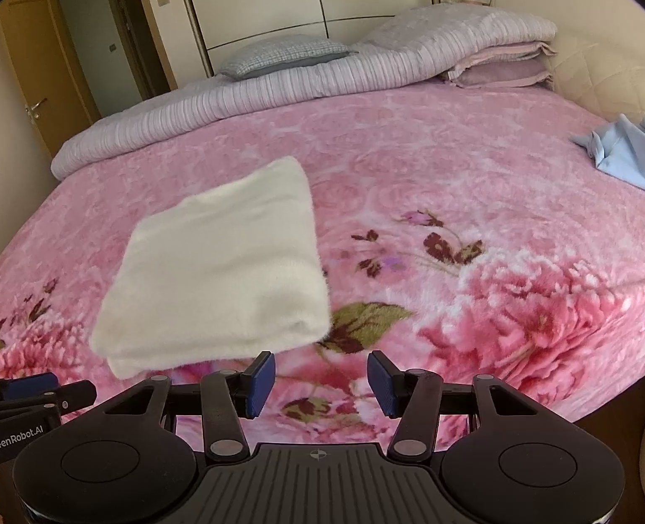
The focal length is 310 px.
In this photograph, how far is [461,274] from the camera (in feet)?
0.931

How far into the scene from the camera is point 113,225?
1.748 feet

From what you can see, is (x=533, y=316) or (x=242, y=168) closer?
(x=533, y=316)

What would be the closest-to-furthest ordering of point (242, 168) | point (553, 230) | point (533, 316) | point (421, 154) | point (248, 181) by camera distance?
point (533, 316), point (553, 230), point (248, 181), point (421, 154), point (242, 168)

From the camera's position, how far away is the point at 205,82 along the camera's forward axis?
1.046 meters

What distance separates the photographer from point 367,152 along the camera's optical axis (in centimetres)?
53.9

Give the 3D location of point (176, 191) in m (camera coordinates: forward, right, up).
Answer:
(0.579, -0.296, 0.147)

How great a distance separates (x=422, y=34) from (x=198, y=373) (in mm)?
1063

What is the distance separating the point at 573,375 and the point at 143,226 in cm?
53.3

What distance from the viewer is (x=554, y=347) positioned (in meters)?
0.227

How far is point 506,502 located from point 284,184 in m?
0.391

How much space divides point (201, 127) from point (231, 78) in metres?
0.235

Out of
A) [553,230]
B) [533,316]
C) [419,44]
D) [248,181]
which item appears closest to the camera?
[533,316]

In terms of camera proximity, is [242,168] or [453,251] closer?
[453,251]

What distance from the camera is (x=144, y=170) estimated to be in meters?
0.734

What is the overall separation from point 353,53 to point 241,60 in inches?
14.66

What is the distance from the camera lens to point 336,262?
1.072 feet

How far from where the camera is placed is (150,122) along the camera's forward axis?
0.842m

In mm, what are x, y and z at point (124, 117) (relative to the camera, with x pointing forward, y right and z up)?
(911, -737, 557)

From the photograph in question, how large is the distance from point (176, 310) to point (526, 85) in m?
1.165

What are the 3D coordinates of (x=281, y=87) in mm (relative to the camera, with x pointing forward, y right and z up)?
(811, -119, 514)

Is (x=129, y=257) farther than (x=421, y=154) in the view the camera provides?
No

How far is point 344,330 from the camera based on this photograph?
0.268 meters
